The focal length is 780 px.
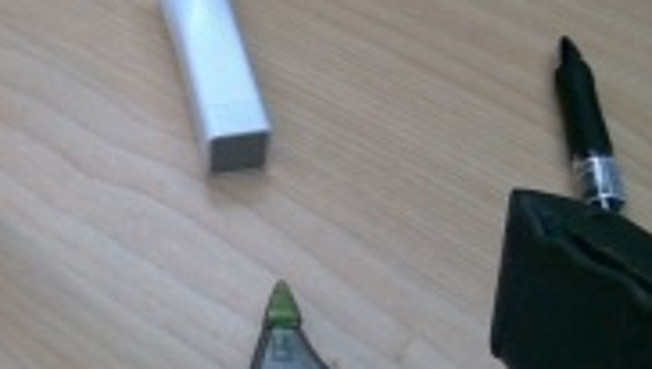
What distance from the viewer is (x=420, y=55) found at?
287 millimetres

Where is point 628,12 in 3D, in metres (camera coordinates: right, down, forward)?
(0.108, -0.063, 0.314)

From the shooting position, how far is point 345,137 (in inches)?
10.18

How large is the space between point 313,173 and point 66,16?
0.371 ft

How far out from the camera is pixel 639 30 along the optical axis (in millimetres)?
309

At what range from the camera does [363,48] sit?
0.286 meters

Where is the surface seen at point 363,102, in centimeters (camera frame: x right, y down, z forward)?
(1.1, -2.8, 27.0)

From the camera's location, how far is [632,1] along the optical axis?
12.55 inches

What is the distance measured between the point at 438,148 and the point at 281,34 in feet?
0.234

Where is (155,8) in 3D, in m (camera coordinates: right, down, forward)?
(-0.064, -0.066, 0.286)

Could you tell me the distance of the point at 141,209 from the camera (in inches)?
9.06

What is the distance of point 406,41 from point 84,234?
0.137 m

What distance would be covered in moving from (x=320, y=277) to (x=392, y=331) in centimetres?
2.4

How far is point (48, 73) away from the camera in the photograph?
0.849 feet

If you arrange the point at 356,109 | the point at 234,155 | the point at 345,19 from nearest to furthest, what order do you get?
1. the point at 234,155
2. the point at 356,109
3. the point at 345,19

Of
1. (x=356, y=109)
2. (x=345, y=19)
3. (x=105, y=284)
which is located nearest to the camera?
(x=105, y=284)

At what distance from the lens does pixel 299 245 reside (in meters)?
0.230

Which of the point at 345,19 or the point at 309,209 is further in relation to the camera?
the point at 345,19

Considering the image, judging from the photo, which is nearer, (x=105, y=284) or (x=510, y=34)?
(x=105, y=284)

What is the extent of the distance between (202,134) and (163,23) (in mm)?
70

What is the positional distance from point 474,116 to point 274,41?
0.240ft

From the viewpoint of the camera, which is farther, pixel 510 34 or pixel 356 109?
pixel 510 34

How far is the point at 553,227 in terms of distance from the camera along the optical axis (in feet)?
0.311
